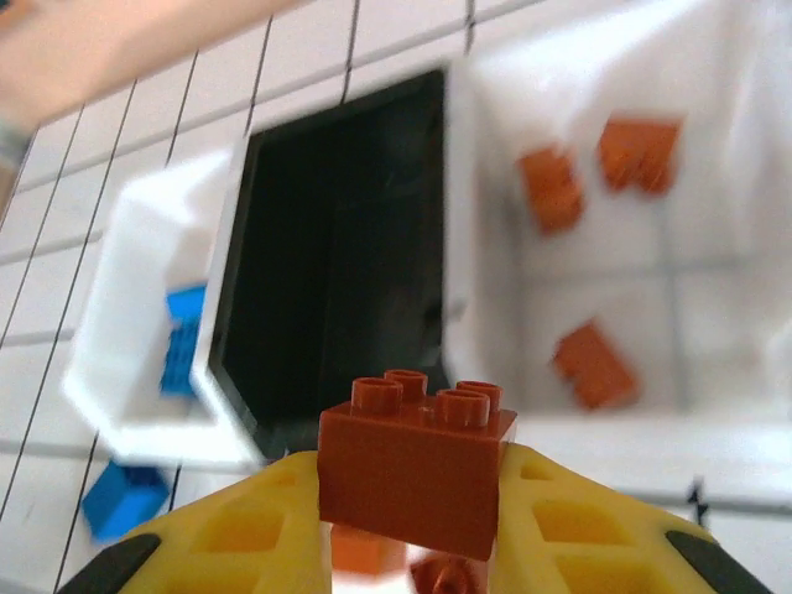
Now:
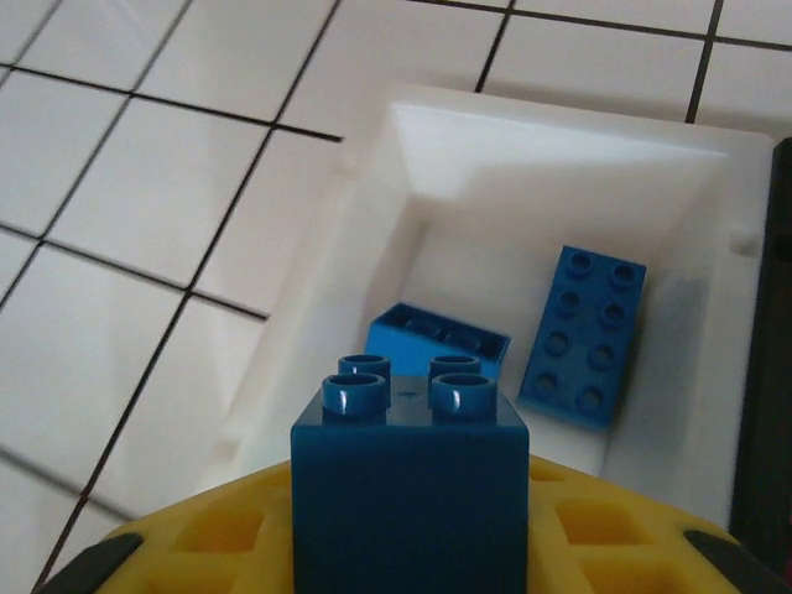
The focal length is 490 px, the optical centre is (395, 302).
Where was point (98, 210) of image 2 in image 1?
[79, 309]
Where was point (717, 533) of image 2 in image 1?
on the gripper
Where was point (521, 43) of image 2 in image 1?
[259, 117]
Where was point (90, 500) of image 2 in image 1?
[94, 455]
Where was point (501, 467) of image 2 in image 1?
on the gripper
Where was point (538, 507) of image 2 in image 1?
on the gripper
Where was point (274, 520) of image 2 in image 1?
on the gripper
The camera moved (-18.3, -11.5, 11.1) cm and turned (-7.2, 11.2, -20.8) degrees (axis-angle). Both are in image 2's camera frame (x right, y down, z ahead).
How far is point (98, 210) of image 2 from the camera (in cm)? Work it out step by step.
Same point in image 1: (79, 309)
Lens distortion: small
Without the rotation = (79, 309) rotated by (7.2, -11.2, 20.8) degrees = (-51, 90)
Parallax in x = -51 - 98 = -149 px
Pixels from centre = -51 - 395 = -446 px
Depth = (focal length × move right - pixels from centre × move ahead) / parallax = (490 × (-18.3) - (-446) × 11.1) / (-149) = (-8967 - (-4950.6)) / (-149) = -4016.4 / (-149) = 27.0 cm
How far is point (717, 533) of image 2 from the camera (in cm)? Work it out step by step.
Same point in image 1: it moves with the camera, so can't triangulate
Depth ≈ 6.1 cm
